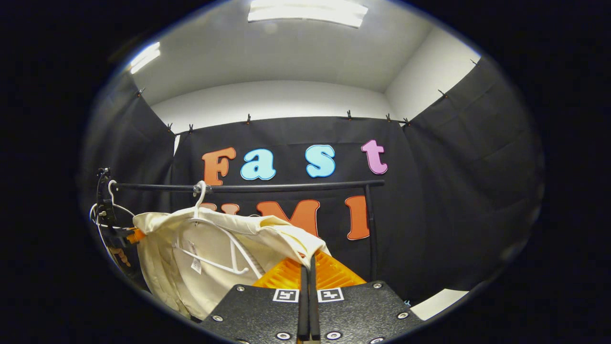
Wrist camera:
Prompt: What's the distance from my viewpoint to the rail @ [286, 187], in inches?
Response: 14.2

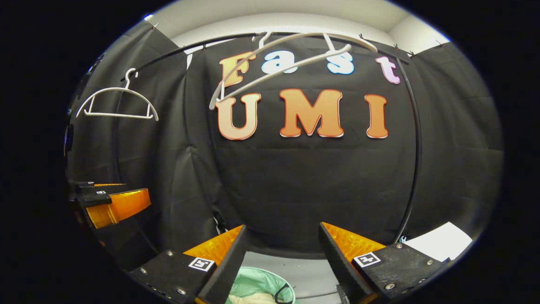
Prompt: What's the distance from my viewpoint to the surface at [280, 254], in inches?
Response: 38.7

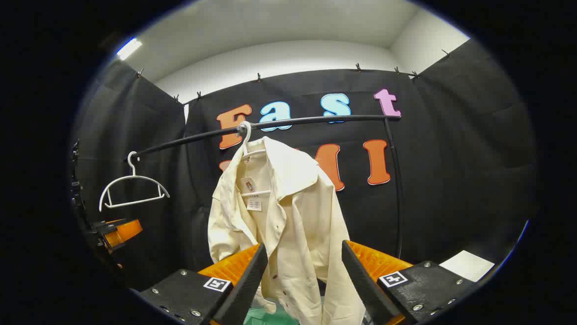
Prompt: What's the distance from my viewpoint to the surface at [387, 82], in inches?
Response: 40.1

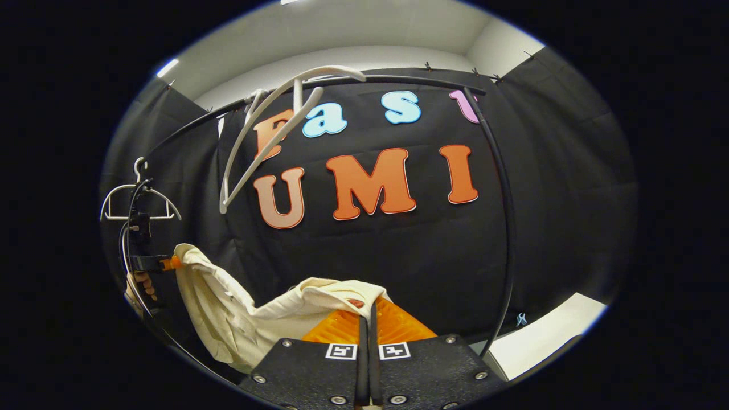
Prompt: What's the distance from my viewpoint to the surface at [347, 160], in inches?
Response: 33.1

